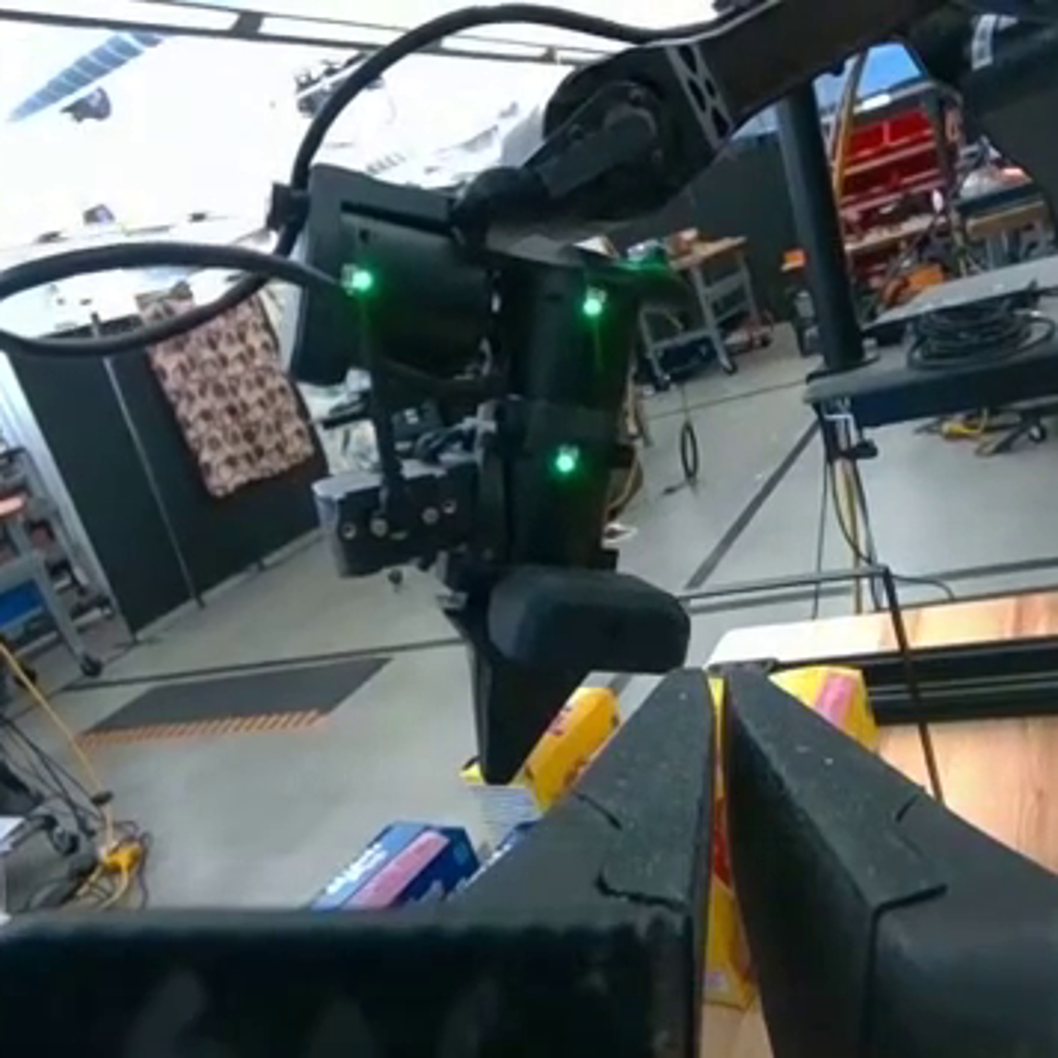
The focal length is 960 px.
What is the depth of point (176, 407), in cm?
532.5
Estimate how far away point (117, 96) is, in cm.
491.5
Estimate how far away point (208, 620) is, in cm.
515.1
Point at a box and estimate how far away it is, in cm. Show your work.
Position in the image: (419, 863)
Edge pixels: (333, 877), (473, 849)
Size in pixels = sqrt((473 - 333)^2 + (877 - 849)^2) = 143 px
True size: about 5.3 cm
Distance from the camera = focal length * true size / size in pixels = 960 * 5.3 / 143 = 35.6 cm
